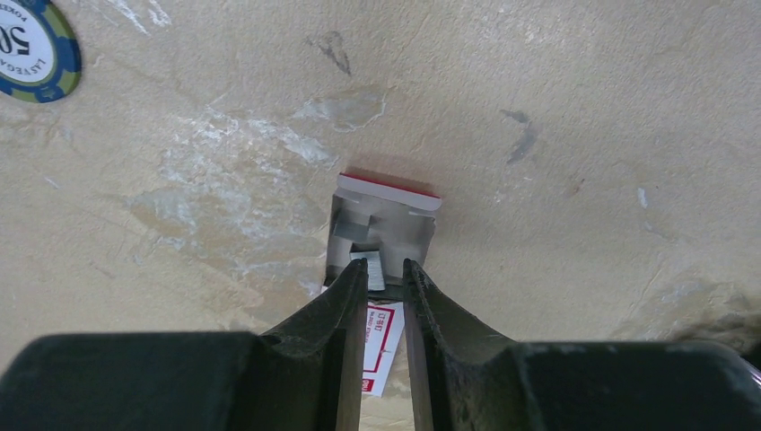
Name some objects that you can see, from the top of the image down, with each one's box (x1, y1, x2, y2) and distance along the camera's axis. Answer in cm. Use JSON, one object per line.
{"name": "poker chip", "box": [0, 0, 82, 103], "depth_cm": 12.8}
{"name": "red and white card", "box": [363, 302, 405, 397], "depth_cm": 17.0}

